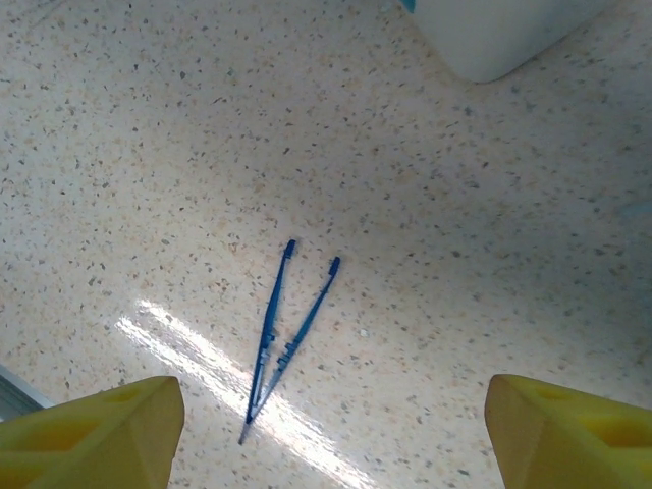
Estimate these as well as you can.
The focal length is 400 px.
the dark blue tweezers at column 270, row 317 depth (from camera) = 8.0 inches
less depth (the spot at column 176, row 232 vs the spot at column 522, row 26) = the spot at column 522, row 26
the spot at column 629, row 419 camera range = 2.7 inches
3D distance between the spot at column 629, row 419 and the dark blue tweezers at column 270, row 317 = 6.2 inches
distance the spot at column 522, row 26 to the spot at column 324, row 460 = 8.7 inches
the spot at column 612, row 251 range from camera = 7.8 inches
